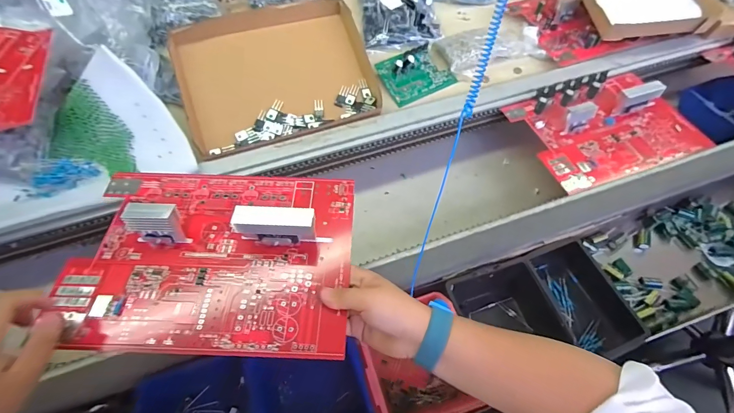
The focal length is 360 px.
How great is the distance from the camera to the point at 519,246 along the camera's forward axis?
0.50 metres

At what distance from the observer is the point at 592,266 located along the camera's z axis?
1.691ft

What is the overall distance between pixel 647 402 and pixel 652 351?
1.22 meters

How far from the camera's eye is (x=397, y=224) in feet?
2.20

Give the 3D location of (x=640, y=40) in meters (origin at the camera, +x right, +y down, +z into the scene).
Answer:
(0.566, -0.344, 0.749)

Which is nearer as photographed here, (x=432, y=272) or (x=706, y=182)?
(x=432, y=272)

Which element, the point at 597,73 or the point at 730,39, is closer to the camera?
the point at 597,73

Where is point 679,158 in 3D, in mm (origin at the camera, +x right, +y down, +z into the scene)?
(507, -79, 586)

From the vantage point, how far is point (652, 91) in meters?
0.62

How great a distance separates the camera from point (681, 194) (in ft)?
1.85

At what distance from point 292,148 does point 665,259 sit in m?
0.61

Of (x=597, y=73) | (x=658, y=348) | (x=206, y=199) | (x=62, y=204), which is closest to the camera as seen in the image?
(x=206, y=199)

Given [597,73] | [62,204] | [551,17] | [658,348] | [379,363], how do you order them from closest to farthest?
[379,363], [62,204], [597,73], [551,17], [658,348]

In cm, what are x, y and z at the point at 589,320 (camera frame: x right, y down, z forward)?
(30.4, 15.5, 49.4)

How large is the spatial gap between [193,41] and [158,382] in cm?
53.4

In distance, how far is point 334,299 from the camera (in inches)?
13.28

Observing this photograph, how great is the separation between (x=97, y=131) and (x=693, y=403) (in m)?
1.65

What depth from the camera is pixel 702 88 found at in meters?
0.80

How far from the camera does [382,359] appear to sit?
0.47m

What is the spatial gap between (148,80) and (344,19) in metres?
0.38

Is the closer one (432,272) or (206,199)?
(206,199)

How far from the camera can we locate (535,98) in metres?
0.66

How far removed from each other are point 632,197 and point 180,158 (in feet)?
2.26
